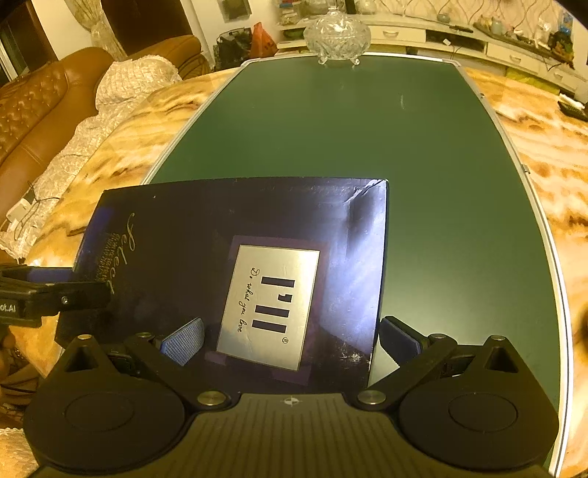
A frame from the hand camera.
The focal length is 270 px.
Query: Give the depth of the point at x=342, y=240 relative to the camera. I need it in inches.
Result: 5.5
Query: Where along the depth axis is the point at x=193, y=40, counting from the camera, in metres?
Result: 1.173
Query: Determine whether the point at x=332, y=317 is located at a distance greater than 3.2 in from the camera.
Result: yes
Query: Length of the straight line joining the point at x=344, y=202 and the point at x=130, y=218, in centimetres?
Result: 16.2
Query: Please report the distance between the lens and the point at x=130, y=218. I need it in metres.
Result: 0.190
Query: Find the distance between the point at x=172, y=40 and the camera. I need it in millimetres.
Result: 1102
